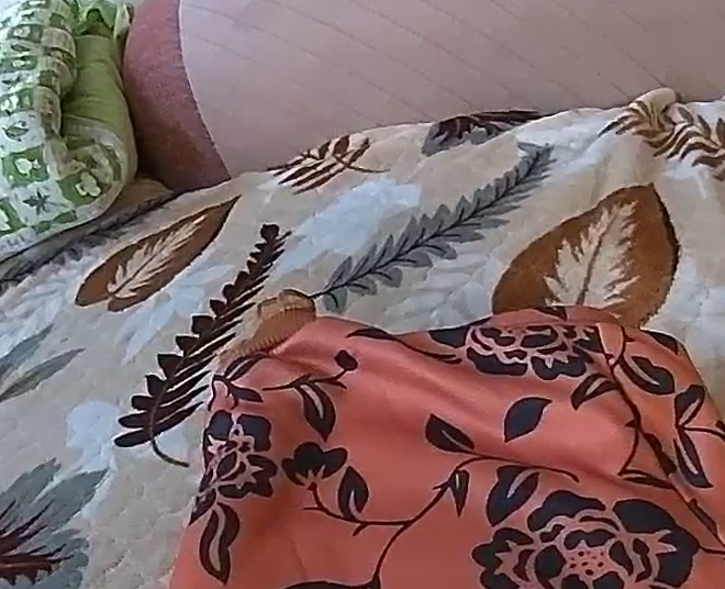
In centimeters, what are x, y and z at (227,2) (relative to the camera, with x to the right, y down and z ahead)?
(-13.0, -32.5, 68.3)

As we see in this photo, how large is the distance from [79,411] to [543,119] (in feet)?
1.571

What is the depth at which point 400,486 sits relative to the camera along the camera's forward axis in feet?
0.863

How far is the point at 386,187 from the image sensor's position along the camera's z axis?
0.567m

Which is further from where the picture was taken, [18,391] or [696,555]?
[18,391]

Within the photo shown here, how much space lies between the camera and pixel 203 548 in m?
0.242

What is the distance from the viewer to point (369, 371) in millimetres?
315

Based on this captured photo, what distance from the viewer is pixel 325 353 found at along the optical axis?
1.064 feet

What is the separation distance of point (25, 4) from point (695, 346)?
822 mm

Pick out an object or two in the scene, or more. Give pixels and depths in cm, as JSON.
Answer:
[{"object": "garment", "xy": [459, 574], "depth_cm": 21.8}]

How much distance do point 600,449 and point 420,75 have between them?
0.490 metres

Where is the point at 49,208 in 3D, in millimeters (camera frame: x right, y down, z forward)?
(-295, -94, 604)

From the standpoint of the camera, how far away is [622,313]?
385mm

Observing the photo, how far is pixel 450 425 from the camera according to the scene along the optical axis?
28.8 cm

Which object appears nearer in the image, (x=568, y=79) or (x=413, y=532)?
(x=413, y=532)

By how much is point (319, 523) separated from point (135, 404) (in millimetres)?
214

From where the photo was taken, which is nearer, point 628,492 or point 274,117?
point 628,492

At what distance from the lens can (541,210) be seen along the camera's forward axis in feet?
1.576
